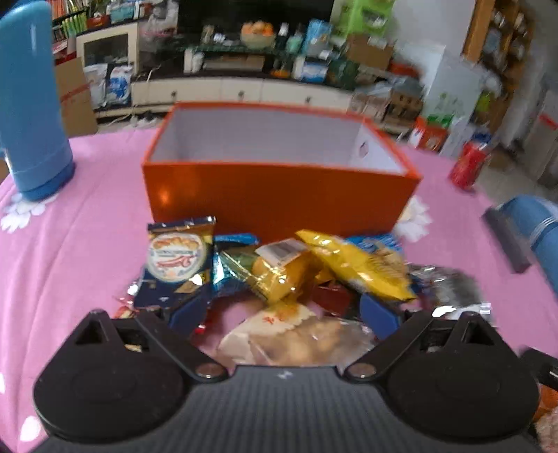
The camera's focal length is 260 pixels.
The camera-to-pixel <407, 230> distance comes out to 0.350 m.
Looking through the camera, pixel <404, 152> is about 0.555 m away.
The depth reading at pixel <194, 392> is 0.049 m.
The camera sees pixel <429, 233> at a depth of 0.357 m.
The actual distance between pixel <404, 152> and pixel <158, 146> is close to 0.531 m.
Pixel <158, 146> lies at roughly 0.236 m from the camera.
